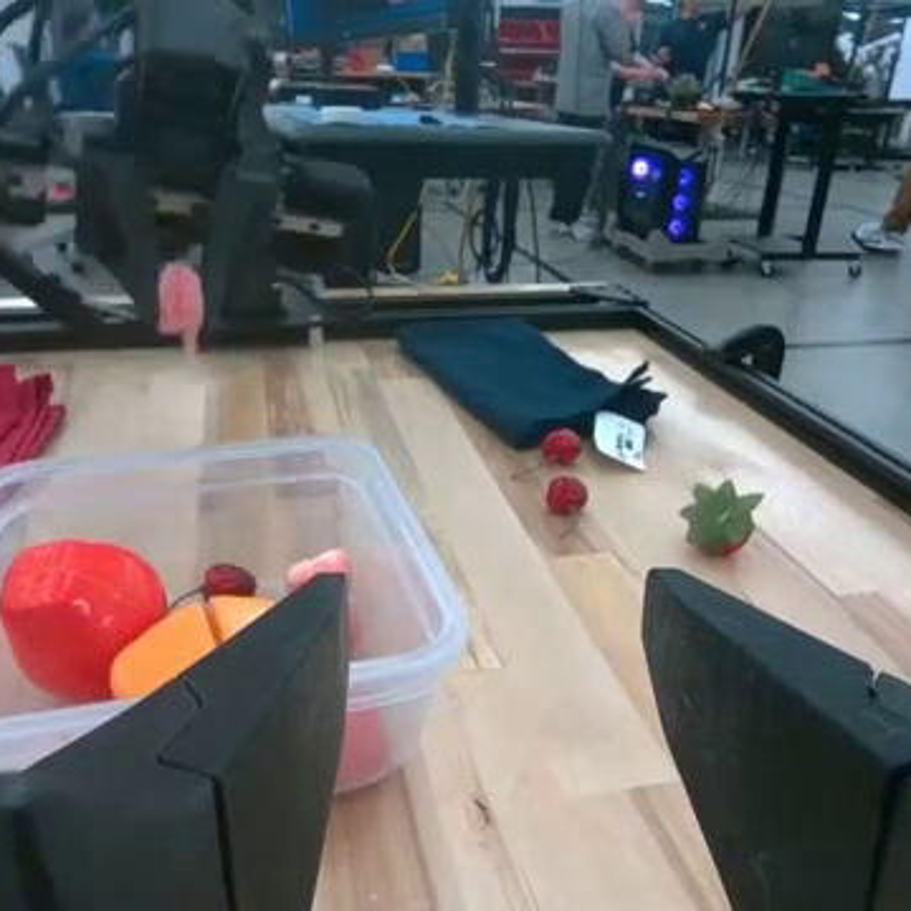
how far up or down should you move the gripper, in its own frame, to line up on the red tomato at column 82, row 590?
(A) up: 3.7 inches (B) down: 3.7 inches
(B) down: 3.7 inches
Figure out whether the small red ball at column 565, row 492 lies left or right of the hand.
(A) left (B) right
(B) right
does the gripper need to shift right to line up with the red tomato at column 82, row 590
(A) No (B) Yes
(A) No
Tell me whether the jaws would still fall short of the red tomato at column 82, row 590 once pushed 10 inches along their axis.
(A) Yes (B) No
(B) No
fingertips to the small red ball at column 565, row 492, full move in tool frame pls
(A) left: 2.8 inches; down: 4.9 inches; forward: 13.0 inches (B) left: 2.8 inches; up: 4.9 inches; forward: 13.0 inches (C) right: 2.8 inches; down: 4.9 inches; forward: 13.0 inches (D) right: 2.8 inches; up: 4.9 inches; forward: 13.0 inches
(C) right: 2.8 inches; down: 4.9 inches; forward: 13.0 inches
